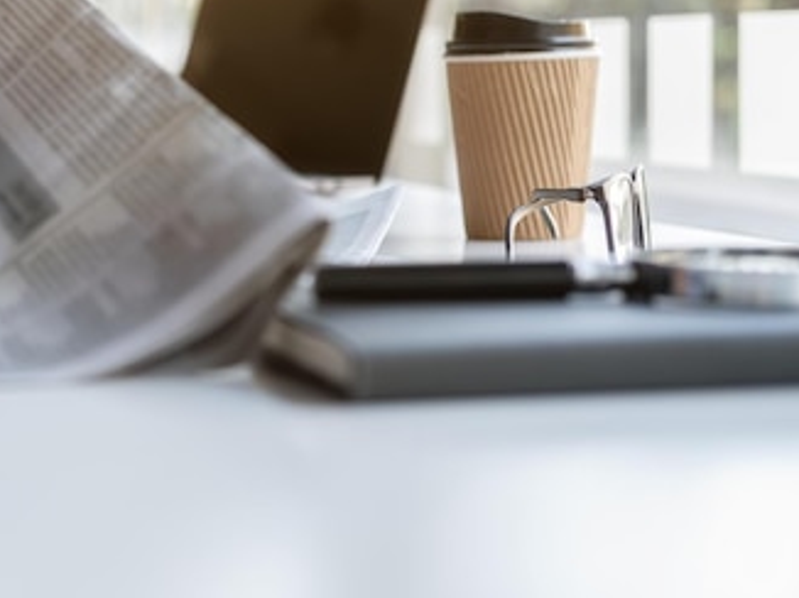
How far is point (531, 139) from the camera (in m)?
1.16
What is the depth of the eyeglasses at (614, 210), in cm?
100.1
